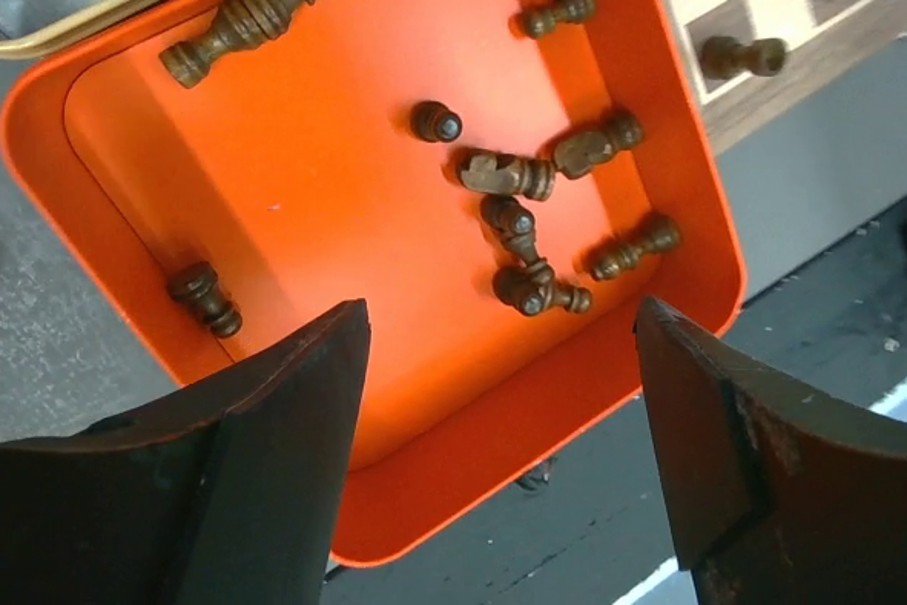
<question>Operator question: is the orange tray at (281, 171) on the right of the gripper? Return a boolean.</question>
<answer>False</answer>
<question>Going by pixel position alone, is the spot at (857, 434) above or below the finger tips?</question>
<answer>Below</answer>
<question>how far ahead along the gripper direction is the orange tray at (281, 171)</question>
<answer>7.5 cm</answer>
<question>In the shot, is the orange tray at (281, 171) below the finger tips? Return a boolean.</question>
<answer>False</answer>
